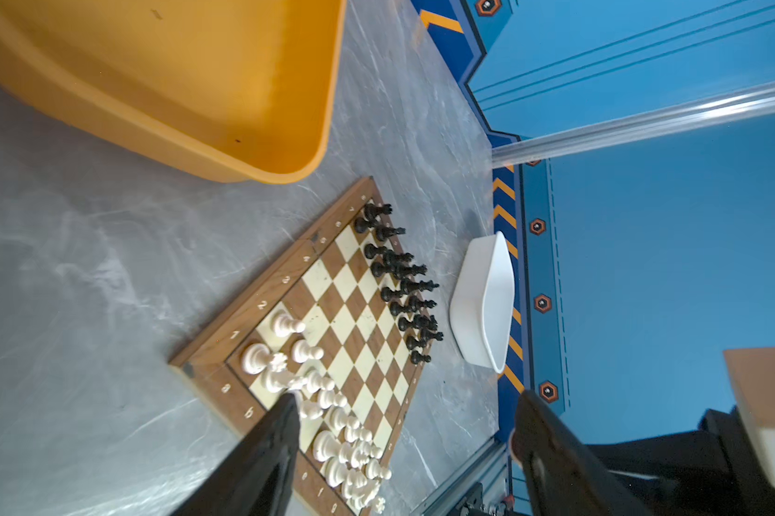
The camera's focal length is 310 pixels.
Prompt: In standard image coordinates, is the x value of the yellow tray at (180, 55) less than half the image width?
Response: yes

Prompt: Is the left half of the image free of the part of the yellow tray at (180, 55)?
Response: no

